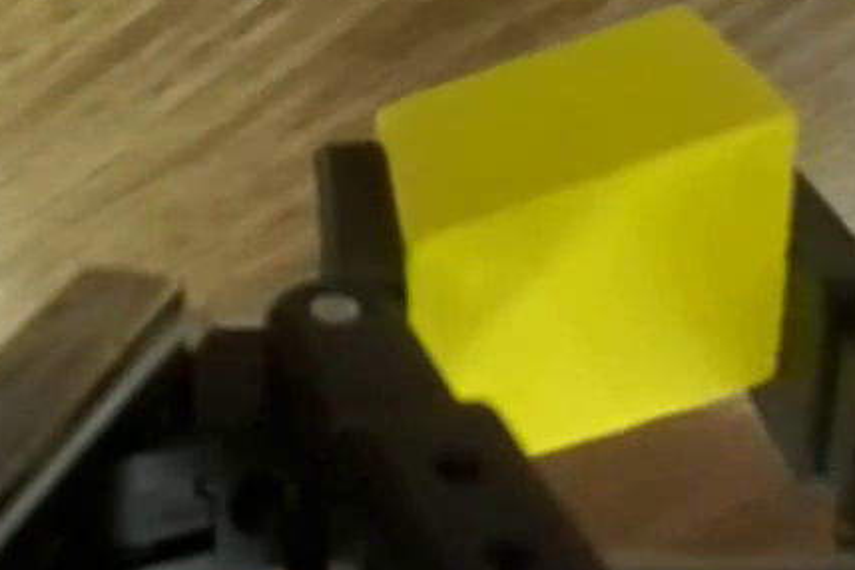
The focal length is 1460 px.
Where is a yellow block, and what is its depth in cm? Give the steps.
Position in the image: (604, 282)
Endpoints: (549, 47), (665, 418)
Apparent size = √((665 − 549)² + (418 − 47)²) = 389 px
Actual size ≈ 4.0 cm
Depth = focal length × actual size ÷ apparent size = 1460 × 4.0 ÷ 389 = 15.0 cm
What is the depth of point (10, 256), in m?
0.211
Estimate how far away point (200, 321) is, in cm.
21.5
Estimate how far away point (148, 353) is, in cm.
11.7
